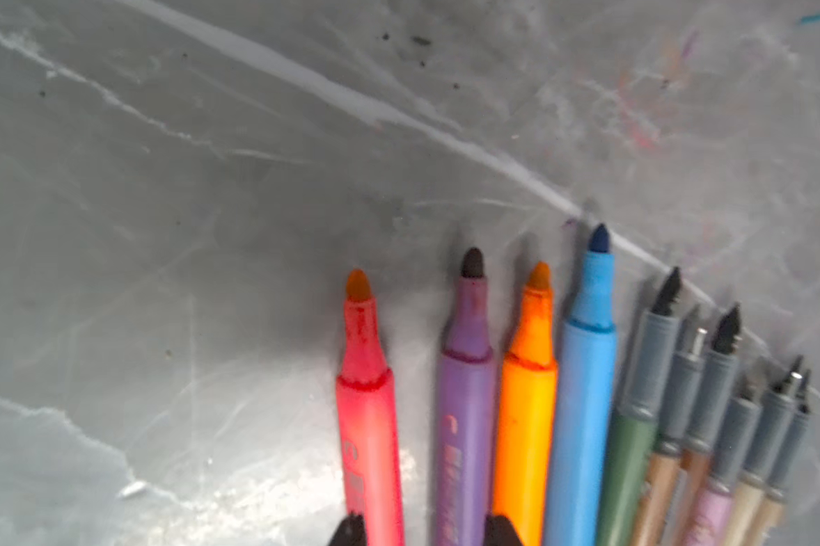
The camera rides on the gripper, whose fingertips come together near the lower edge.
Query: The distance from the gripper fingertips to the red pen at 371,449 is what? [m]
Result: approx 0.027 m
